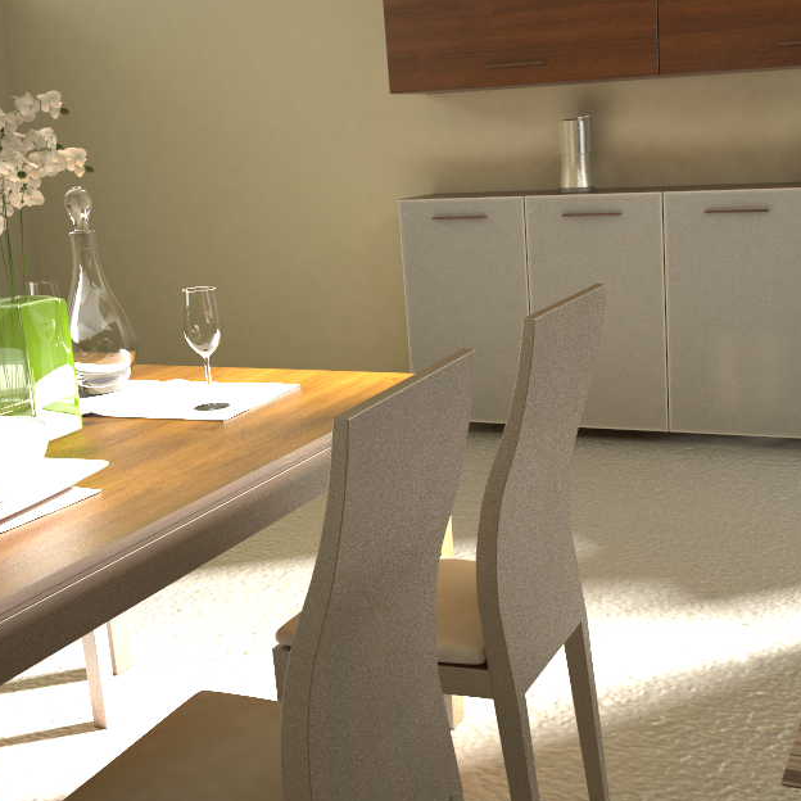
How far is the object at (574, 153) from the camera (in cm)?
469.1
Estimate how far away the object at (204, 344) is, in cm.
218.6
